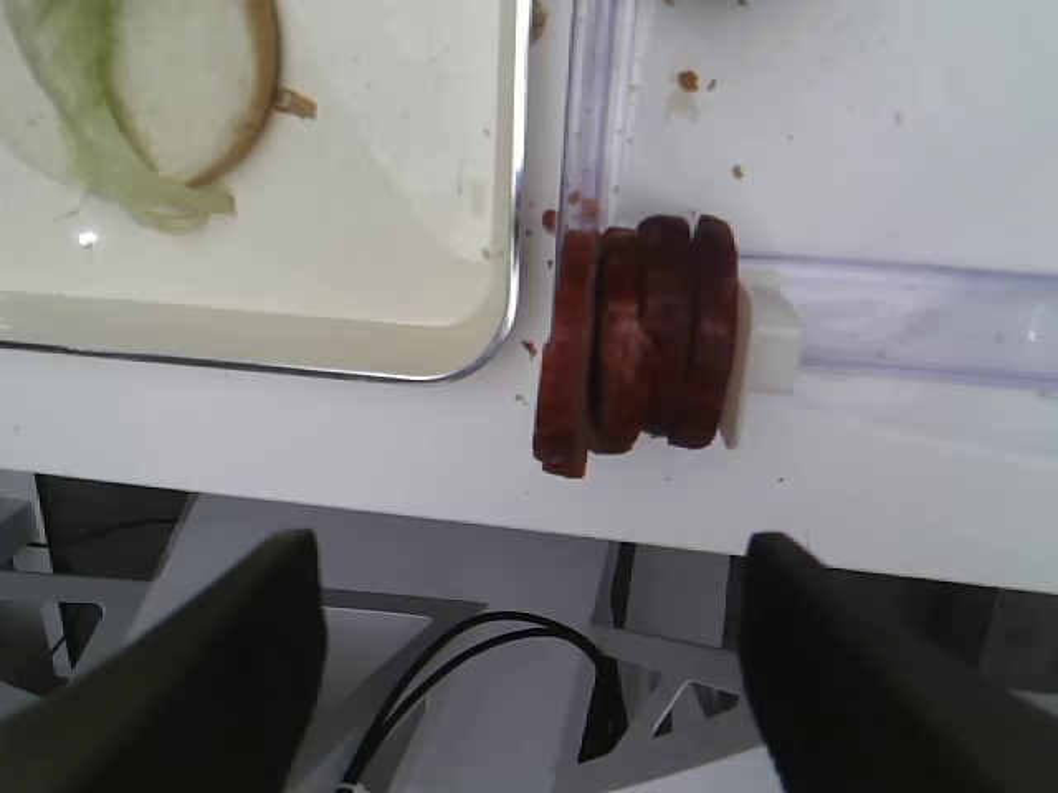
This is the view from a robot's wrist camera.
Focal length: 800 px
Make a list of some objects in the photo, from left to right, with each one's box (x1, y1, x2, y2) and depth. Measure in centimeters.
green lettuce leaf: [0, 0, 235, 233]; 20.9 cm
bread slice: [109, 0, 279, 185]; 22.3 cm
brown sausage slice: [532, 231, 598, 477]; 18.4 cm
brown sausage slice: [590, 228, 653, 454]; 19.3 cm
brown sausage slice: [638, 216, 696, 436]; 19.6 cm
brown sausage slice: [670, 216, 739, 449]; 19.4 cm
white plastic block: [721, 281, 803, 449]; 19.8 cm

